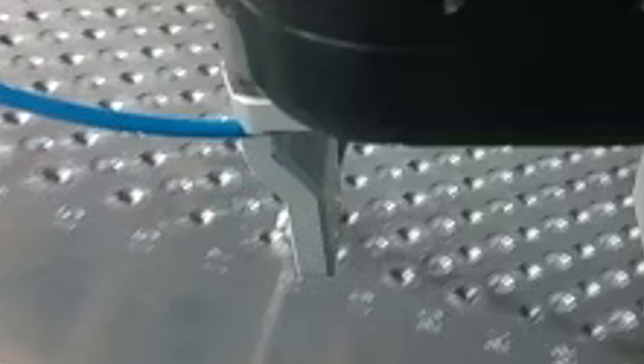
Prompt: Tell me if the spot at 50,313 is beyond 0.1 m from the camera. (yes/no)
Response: yes

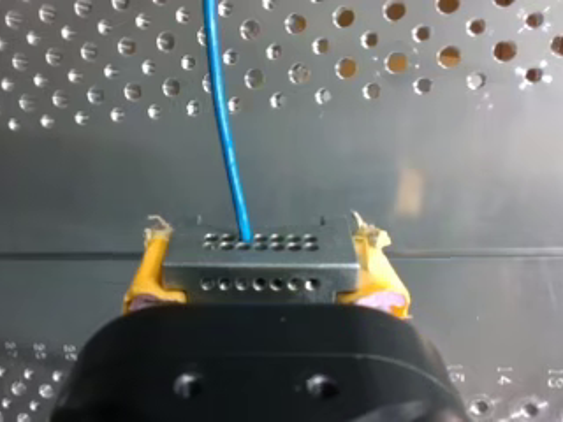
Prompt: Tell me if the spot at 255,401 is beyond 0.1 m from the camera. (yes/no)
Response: no

